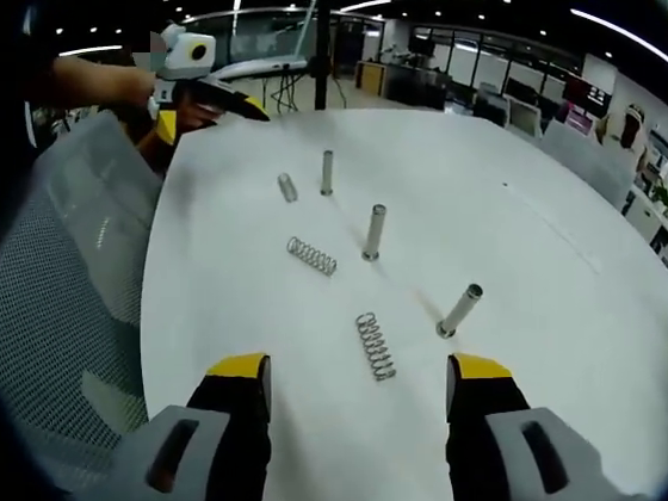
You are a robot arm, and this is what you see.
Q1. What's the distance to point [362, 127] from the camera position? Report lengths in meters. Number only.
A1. 0.555

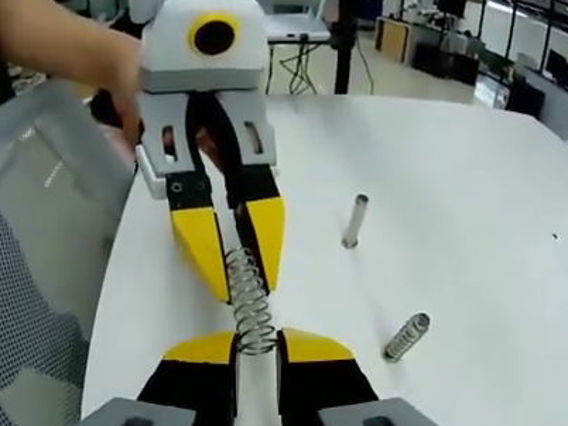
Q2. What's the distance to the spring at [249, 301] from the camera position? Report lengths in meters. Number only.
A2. 0.132

